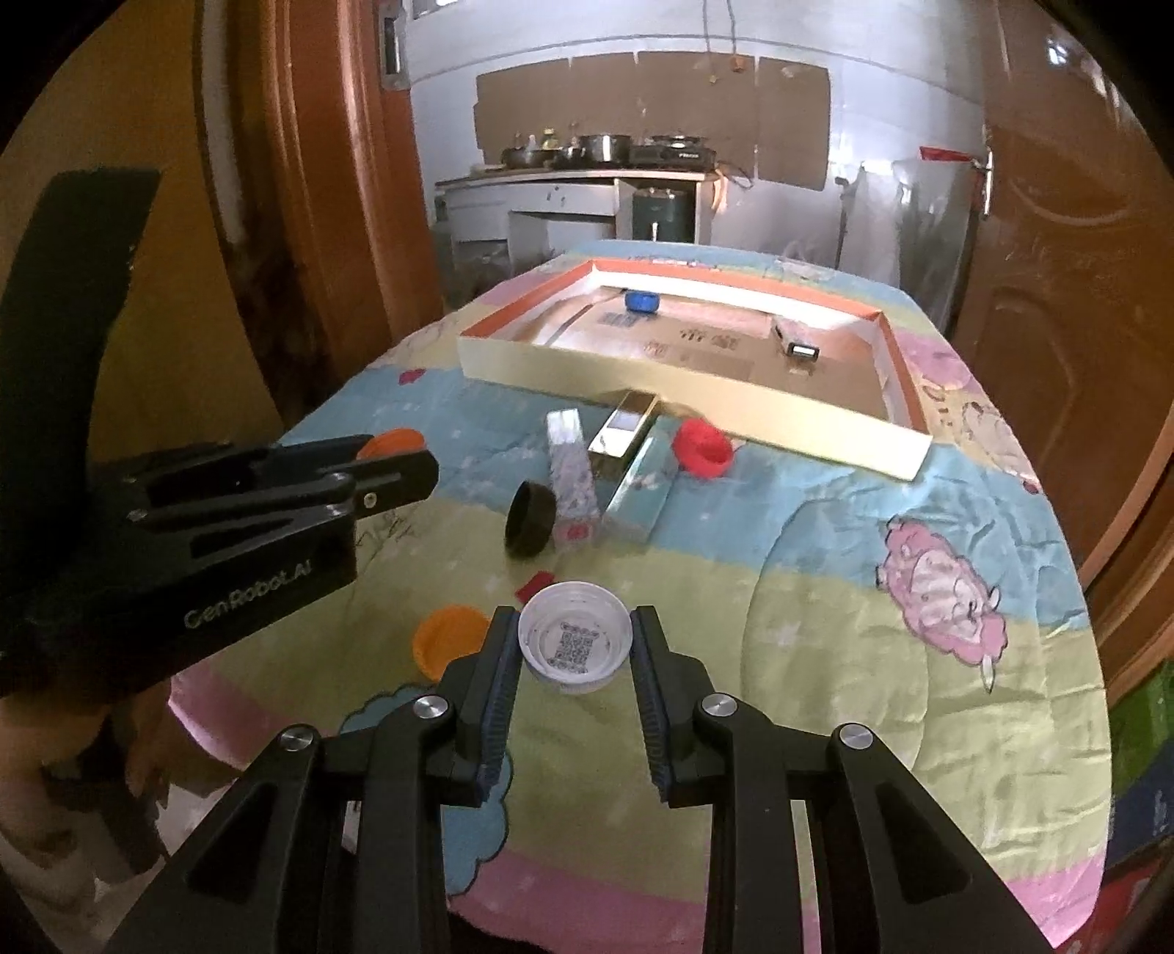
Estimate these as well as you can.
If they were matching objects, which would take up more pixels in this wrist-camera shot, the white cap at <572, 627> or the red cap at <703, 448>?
the white cap
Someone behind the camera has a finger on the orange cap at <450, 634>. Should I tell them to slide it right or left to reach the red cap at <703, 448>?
right
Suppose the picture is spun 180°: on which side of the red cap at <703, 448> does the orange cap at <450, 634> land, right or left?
right
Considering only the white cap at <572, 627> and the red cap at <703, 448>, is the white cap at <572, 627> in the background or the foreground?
the foreground
